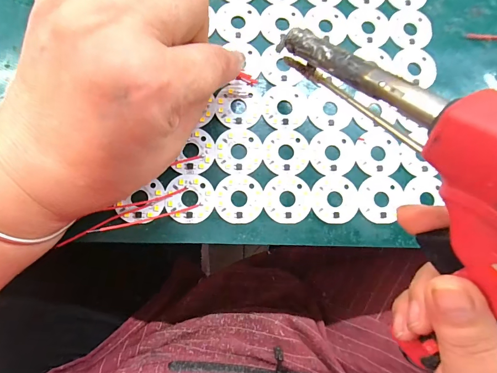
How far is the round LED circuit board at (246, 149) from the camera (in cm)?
20.1
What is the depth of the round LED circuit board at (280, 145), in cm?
20.2
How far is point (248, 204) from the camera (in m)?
0.194
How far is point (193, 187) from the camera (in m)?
0.193
